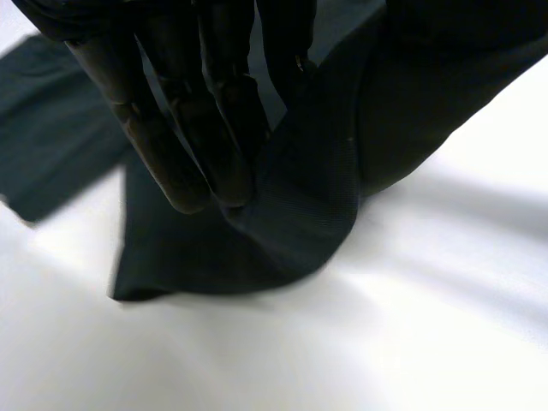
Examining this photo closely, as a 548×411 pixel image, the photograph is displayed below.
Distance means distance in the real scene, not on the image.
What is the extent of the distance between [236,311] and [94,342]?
0.092 m

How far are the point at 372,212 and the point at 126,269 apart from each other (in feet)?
0.558

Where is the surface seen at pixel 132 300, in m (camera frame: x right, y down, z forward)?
(-0.094, 0.060, 0.220)

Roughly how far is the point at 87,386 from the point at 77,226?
0.117m

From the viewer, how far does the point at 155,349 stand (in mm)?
203

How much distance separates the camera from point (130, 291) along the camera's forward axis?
0.721 feet

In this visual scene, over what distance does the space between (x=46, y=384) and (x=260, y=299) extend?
0.137m

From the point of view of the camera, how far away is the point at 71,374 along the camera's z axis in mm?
200

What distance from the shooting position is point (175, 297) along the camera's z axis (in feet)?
0.712

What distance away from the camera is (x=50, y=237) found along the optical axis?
9.97 inches

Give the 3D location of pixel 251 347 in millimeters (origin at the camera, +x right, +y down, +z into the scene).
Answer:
(-14, 82, 197)

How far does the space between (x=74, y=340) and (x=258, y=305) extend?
119mm

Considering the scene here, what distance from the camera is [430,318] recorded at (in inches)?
7.33

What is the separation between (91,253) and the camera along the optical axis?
0.242m

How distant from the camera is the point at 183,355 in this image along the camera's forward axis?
0.199 metres

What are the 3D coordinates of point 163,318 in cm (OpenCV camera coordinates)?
(-7.1, 7.0, 21.2)

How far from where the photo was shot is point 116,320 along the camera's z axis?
8.45 inches

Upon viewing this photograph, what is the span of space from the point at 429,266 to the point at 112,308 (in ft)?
0.661
